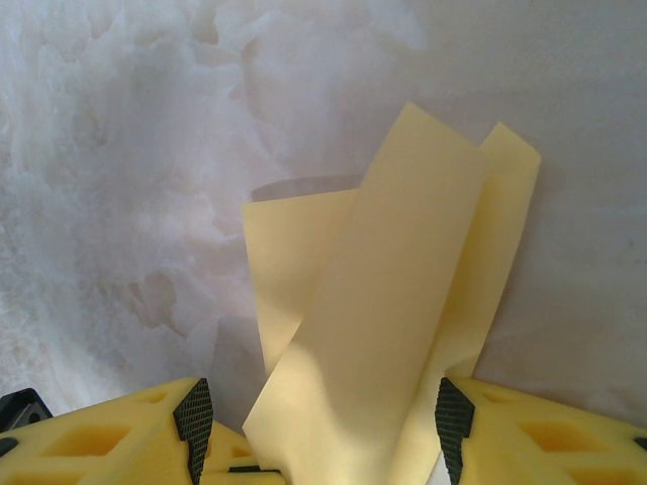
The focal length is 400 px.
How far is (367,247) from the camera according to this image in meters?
0.10

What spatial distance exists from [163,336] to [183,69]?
0.11 m

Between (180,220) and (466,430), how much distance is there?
0.12 m

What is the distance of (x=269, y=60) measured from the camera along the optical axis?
0.11 m

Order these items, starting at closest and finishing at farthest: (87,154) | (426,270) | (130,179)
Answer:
(426,270) → (130,179) → (87,154)

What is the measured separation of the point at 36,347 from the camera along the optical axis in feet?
0.97

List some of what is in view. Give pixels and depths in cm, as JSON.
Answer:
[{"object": "paper", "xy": [394, 304], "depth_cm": 9.8}]

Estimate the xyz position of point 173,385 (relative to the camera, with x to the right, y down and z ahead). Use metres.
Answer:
(-0.032, 0.030, 0.085)

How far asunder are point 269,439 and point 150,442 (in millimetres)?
64

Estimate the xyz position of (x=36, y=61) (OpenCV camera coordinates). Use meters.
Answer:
(-0.155, -0.100, 0.212)

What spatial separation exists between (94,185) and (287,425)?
149 millimetres

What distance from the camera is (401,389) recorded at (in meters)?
0.10

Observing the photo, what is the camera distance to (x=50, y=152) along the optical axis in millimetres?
220

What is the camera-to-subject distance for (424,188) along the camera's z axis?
3.45 inches

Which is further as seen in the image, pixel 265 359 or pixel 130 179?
pixel 130 179

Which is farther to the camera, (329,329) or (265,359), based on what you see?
(265,359)

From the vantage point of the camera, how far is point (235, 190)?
0.13 m

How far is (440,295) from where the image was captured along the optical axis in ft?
0.29
